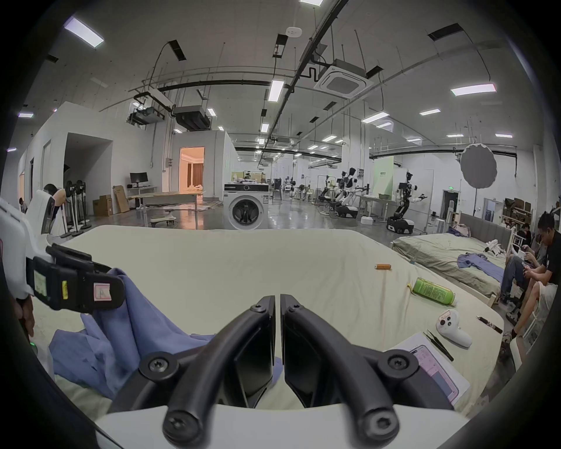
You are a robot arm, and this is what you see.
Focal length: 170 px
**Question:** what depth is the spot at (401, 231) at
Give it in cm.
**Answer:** The camera is separated from the spot at (401, 231) by 336.7 cm.

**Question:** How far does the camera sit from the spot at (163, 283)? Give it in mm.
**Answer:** The estimated depth of the spot at (163, 283) from the camera is 406 mm.

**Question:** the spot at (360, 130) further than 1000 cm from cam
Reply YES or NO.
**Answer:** NO

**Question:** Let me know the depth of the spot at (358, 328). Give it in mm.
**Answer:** The spot at (358, 328) has a depth from the camera of 308 mm.

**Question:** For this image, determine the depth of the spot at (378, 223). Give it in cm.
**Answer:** Relative to the camera, the spot at (378, 223) sits at a depth of 437.4 cm.

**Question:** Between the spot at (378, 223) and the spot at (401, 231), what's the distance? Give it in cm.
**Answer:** The actual distance between the spot at (378, 223) and the spot at (401, 231) is close to 102.8 cm.

